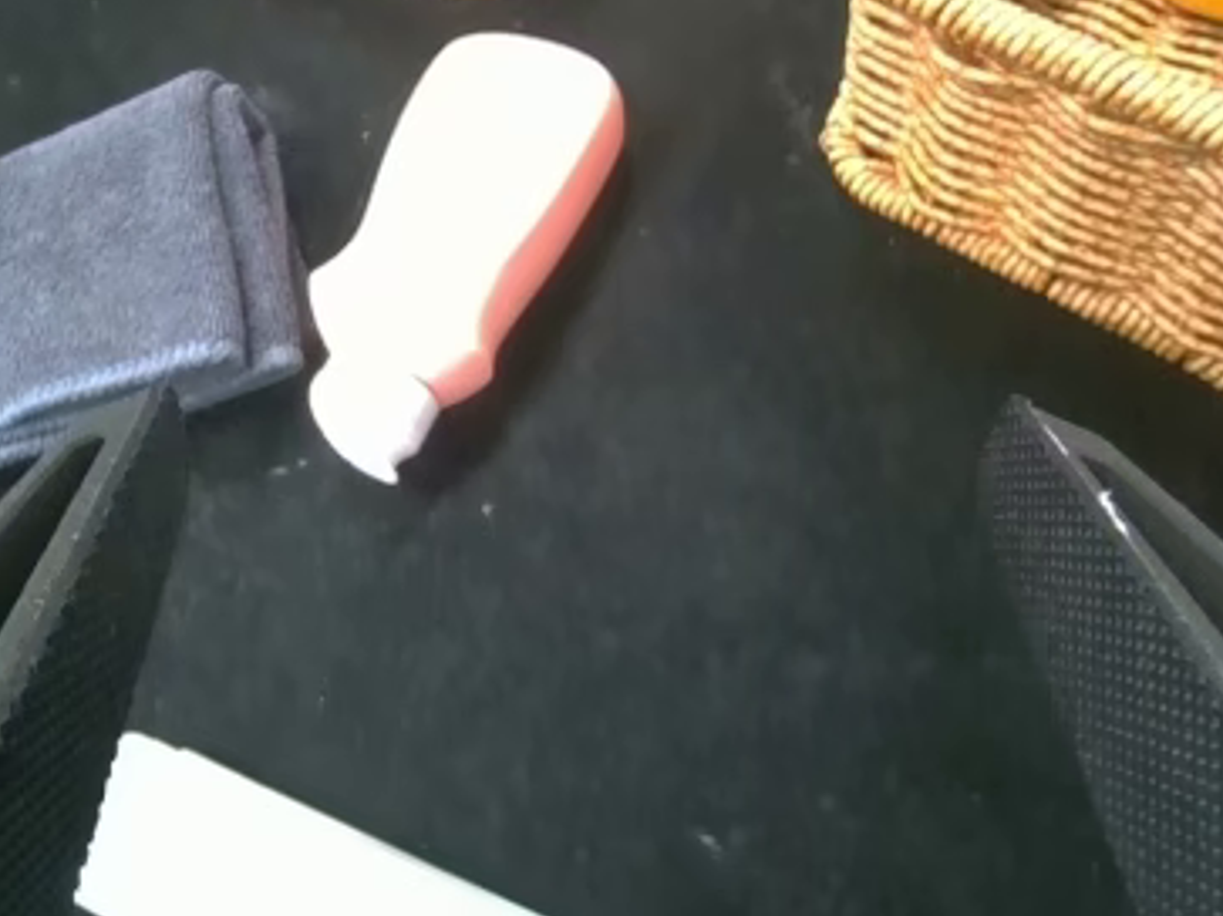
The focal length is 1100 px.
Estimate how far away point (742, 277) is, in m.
0.265
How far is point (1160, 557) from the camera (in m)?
0.092
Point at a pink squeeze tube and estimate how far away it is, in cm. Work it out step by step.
Position in the image: (503, 146)
Opposite edges: (336, 447), (559, 47)
Apparent size = √((559 − 336)² + (447 − 47)²) = 458 px
Actual size ≈ 11.4 cm
Distance = focal length × actual size / apparent size = 1100 × 11.4 / 458 = 27.4 cm
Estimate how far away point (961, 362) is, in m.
0.245
